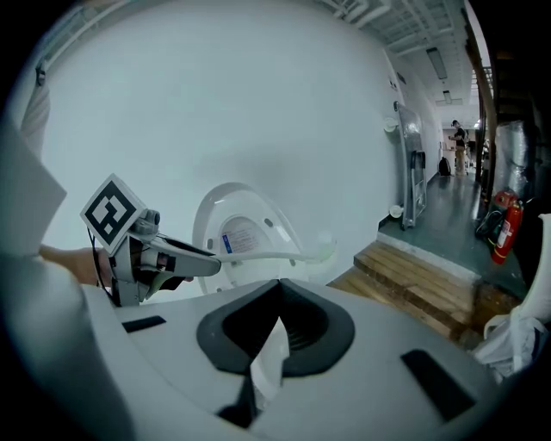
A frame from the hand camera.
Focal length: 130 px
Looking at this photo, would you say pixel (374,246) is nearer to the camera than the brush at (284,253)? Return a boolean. false
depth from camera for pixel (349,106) around 66 cm
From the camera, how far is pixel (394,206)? around 101 cm
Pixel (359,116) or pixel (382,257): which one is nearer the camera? pixel (359,116)
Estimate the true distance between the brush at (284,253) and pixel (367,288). around 83 cm
